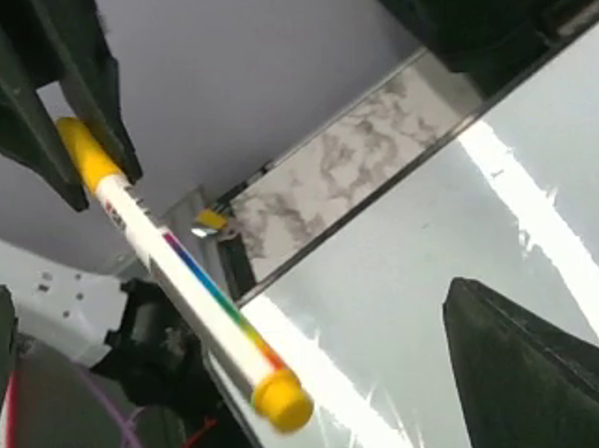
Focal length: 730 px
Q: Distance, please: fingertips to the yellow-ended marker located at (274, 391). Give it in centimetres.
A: 2.2
